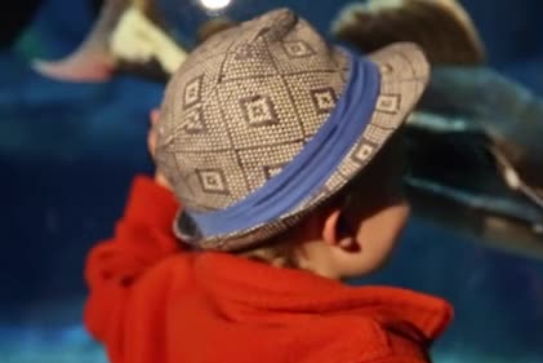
> Quick one: depth of the straw hat at (x=276, y=124)? I need it in metres.
Approx. 1.28 meters.
